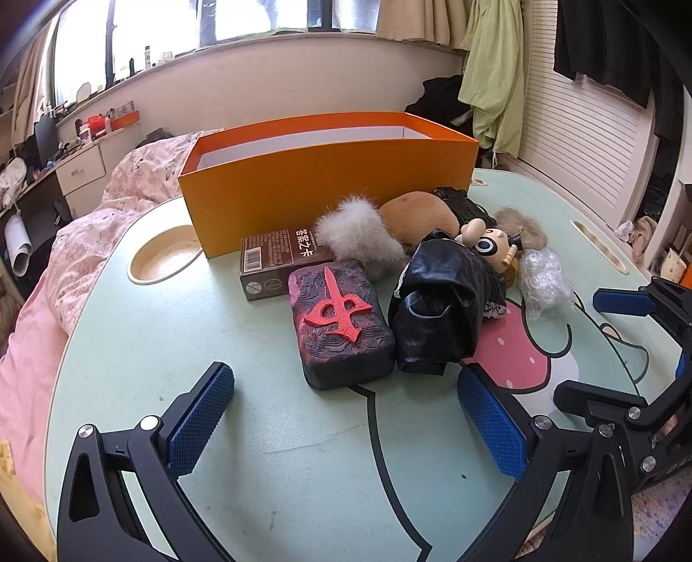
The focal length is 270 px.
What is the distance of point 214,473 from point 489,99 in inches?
48.20

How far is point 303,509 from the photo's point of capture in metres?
0.073

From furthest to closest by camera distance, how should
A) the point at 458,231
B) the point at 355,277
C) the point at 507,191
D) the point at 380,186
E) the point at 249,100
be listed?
the point at 249,100 → the point at 507,191 → the point at 380,186 → the point at 458,231 → the point at 355,277

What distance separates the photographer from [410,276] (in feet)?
0.314

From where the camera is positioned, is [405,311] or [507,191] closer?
[405,311]

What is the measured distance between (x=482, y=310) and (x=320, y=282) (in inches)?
2.80

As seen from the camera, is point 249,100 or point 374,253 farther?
point 249,100

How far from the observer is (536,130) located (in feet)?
2.365

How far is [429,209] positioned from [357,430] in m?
0.140

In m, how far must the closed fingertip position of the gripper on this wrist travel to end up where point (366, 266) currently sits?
0.049

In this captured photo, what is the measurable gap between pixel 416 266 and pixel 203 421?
0.320 feet

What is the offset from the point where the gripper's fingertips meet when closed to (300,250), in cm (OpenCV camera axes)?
(-2.4, -5.7, 1.6)

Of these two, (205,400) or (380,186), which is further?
(380,186)

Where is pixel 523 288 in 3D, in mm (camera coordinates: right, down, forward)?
(115, -1, 143)

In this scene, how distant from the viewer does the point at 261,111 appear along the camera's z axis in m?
1.104

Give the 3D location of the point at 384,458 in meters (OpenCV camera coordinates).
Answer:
(0.016, 0.066, 0.089)

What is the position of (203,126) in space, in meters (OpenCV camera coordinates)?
(-0.751, -0.876, 1.075)

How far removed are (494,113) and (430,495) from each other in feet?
3.888

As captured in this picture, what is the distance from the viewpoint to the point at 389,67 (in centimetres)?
101.6

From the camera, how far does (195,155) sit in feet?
0.586

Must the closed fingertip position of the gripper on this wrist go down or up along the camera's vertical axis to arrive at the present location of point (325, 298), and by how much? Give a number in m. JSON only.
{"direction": "up", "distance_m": 0.031}

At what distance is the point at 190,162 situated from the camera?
156 mm

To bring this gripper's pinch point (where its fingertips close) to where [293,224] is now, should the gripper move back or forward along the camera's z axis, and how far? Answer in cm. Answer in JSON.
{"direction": "forward", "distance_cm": 5.0}

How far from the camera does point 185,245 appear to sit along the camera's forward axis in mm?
198

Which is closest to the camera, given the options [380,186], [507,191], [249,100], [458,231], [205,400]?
[205,400]

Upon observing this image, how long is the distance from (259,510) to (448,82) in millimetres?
1499

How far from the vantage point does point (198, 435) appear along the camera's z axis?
7.2 centimetres
